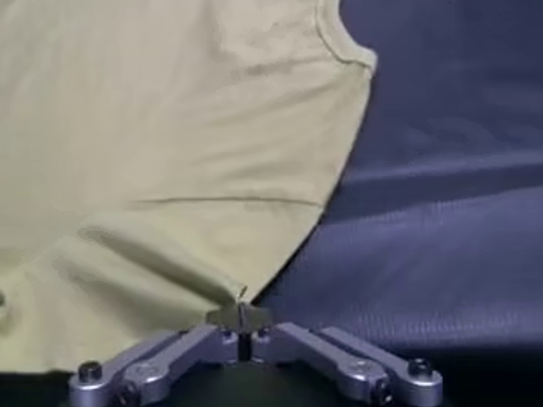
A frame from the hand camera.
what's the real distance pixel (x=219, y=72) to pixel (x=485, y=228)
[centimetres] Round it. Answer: 22 centimetres.
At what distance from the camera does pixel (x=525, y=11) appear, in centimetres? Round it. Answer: 38 centimetres.
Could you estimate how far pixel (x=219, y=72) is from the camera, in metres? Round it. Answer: 0.39 metres.
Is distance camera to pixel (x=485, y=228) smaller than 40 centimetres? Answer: Yes.
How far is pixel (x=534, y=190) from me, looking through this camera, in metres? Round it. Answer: 0.30 metres.
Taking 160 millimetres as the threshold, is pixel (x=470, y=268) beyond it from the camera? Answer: Yes.
